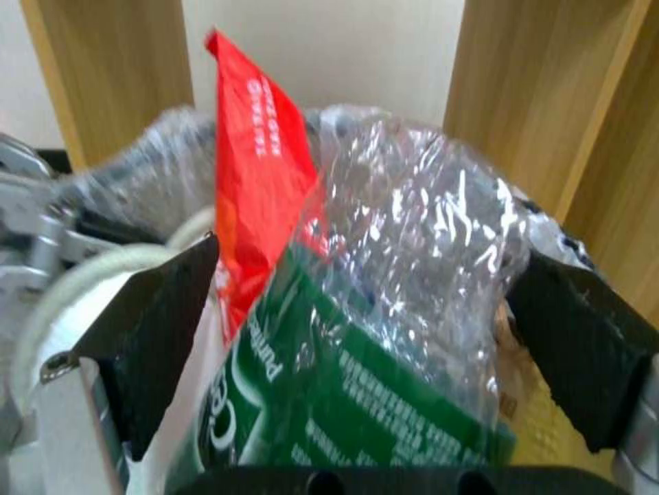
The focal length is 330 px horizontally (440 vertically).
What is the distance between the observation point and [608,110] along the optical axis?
37.5 cm

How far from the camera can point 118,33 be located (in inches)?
14.54

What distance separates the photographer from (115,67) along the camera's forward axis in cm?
37.0

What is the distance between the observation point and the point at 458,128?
675 millimetres

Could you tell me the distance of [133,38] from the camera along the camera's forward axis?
402mm

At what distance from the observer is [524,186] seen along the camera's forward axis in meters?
0.495

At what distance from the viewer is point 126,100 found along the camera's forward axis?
395mm

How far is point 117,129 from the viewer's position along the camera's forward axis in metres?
0.384
